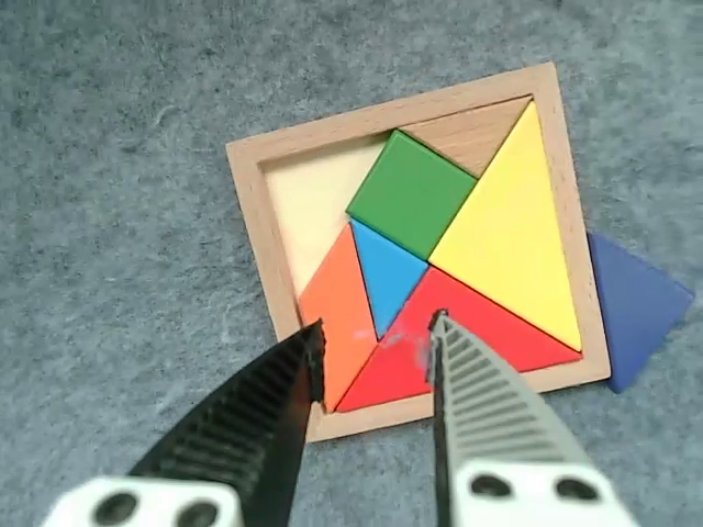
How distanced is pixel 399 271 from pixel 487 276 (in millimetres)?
32

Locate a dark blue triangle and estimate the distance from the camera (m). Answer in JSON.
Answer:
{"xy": [632, 302], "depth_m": 0.184}

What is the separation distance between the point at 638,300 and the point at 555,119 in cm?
7.4

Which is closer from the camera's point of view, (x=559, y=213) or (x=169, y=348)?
(x=559, y=213)

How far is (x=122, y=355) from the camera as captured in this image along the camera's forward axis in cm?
20.1

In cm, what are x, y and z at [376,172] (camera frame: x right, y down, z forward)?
(0.9, -3.3, 17.8)

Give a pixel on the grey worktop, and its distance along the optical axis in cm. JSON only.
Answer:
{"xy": [110, 273], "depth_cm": 19.7}

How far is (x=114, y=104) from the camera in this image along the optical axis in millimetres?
188

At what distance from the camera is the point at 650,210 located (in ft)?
0.61

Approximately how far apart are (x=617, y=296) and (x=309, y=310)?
0.12 m

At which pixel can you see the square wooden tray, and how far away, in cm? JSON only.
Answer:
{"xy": [383, 122], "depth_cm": 17.7}

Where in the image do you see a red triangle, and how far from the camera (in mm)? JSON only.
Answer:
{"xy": [484, 329], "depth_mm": 185}

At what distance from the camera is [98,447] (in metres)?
0.21

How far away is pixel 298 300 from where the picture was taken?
0.625ft

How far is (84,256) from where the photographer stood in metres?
0.20

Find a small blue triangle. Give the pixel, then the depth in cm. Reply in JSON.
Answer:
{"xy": [383, 273], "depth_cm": 18.3}

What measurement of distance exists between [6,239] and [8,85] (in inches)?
2.33

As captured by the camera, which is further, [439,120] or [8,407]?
[8,407]

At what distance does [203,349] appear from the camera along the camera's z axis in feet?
0.65

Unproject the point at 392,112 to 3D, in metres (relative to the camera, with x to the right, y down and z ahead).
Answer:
(0.015, -0.054, 0.177)

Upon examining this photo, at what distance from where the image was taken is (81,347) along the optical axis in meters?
0.20

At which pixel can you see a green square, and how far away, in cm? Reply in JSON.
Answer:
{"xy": [412, 192], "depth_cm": 17.9}
